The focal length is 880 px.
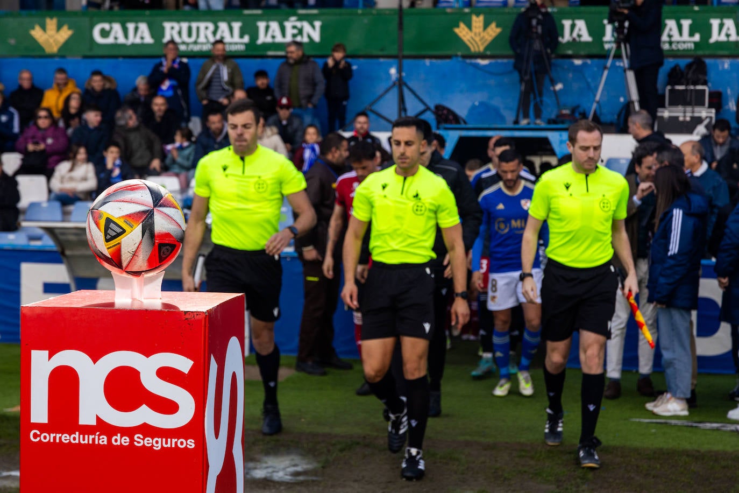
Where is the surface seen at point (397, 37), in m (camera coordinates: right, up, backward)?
(0.45, 3.43, -14.45)

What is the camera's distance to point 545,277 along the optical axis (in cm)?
549

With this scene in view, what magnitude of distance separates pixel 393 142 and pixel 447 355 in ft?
13.0

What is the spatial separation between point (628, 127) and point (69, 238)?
26.3 ft

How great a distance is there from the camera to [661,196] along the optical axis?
6398mm

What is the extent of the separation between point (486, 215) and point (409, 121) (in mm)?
2283

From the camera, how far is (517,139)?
505 inches

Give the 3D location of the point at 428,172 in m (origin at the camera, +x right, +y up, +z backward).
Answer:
(0.35, 0.44, -5.22)

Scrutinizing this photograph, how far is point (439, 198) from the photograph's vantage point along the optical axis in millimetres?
5121

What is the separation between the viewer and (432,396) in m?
6.46

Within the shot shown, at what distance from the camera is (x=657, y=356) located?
25.5 ft

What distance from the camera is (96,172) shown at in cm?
1275

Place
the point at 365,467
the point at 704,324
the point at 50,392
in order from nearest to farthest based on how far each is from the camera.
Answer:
the point at 50,392, the point at 365,467, the point at 704,324

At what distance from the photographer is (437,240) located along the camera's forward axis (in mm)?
6168

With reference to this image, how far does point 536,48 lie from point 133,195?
10.8 metres

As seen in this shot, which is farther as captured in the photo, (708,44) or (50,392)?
(708,44)

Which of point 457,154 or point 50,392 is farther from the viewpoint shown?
point 457,154

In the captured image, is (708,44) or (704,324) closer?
(704,324)

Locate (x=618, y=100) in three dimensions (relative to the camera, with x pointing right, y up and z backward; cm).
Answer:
(387, 227, -1373)

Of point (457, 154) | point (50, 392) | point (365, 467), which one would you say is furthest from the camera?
point (457, 154)

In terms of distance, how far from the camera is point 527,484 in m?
4.93

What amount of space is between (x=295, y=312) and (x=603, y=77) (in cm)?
684

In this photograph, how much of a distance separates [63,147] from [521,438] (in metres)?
9.85
